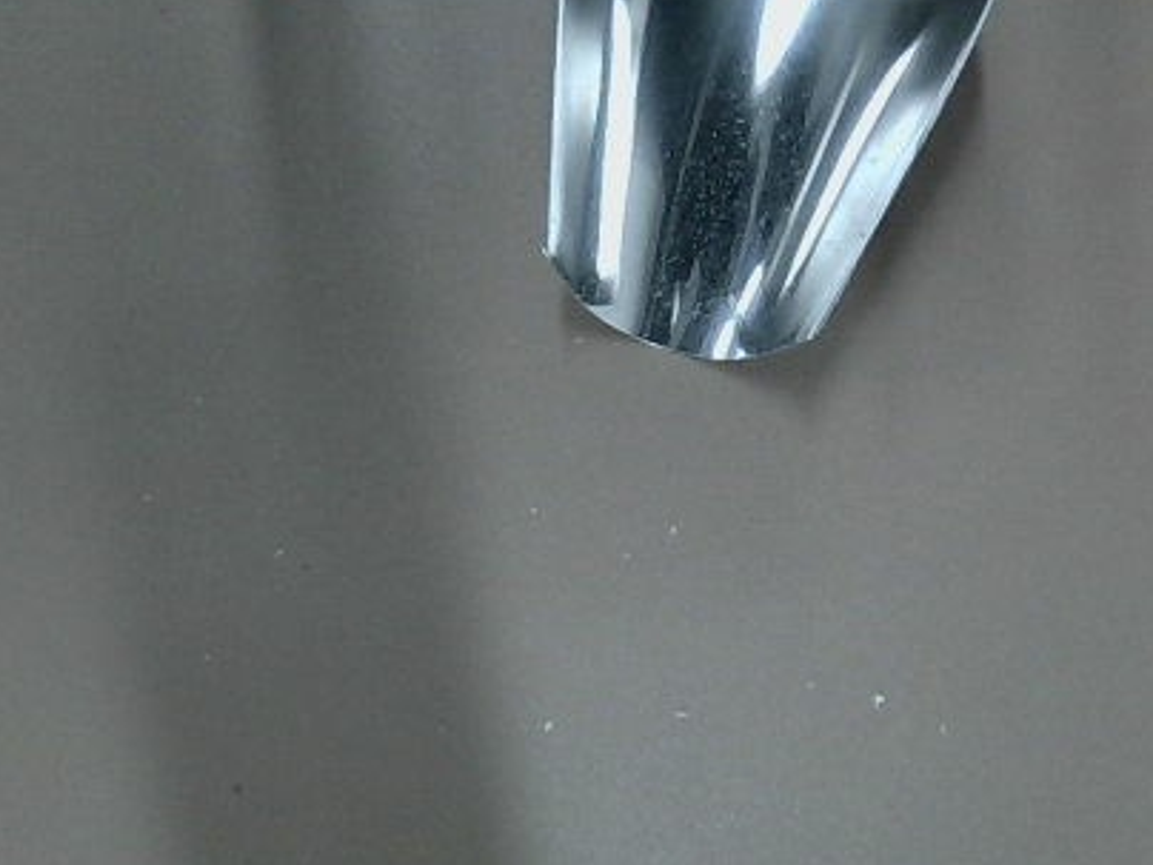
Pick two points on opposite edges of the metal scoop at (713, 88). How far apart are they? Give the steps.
Real span ≈ 9.0 cm
Edges: (553, 84), (949, 95)
Span in pixels = √((949 − 553)² + (95 − 84)²) = 396 px
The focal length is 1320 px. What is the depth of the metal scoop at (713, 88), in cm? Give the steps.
Depth = focal length × real span ÷ span in pixels = 1320 × 9.0 ÷ 396 = 30.0 cm
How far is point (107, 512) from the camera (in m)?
0.338
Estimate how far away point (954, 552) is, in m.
0.337
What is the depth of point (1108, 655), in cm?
33.9
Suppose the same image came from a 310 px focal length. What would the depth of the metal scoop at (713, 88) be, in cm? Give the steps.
Depth = focal length × real span ÷ span in pixels = 310 × 9.0 ÷ 396 = 7.0 cm
